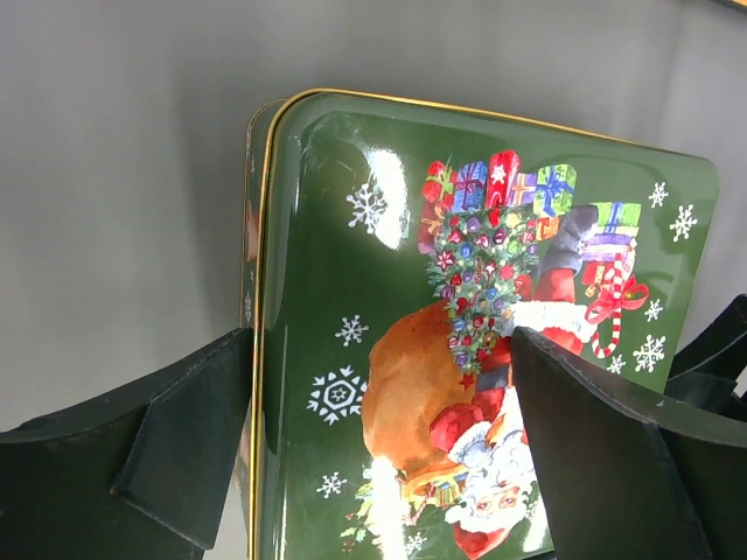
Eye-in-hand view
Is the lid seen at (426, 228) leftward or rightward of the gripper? right
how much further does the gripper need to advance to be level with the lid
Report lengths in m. 0.011
